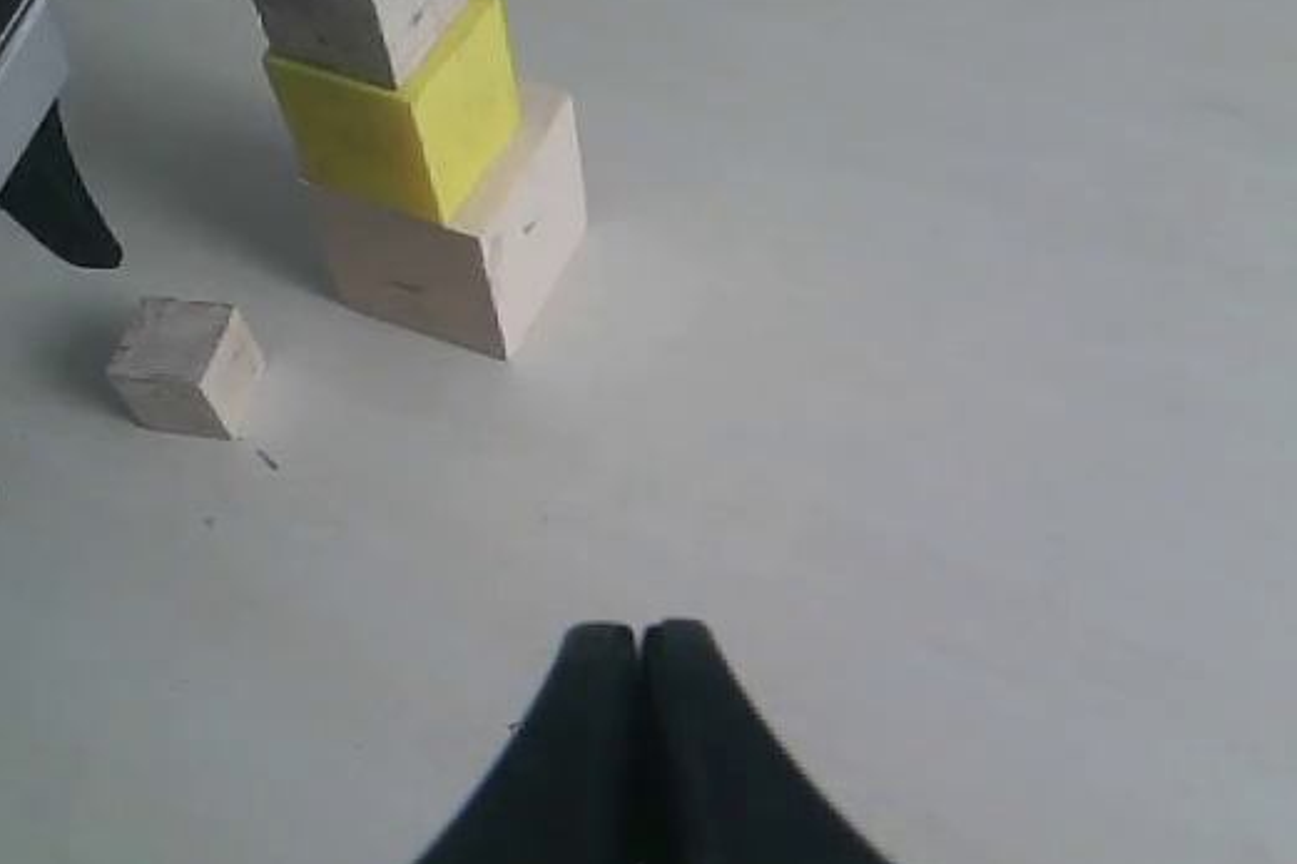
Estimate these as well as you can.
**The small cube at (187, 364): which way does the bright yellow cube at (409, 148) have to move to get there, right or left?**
Left

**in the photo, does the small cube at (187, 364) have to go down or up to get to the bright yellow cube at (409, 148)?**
Up

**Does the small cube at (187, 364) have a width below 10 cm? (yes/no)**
Yes

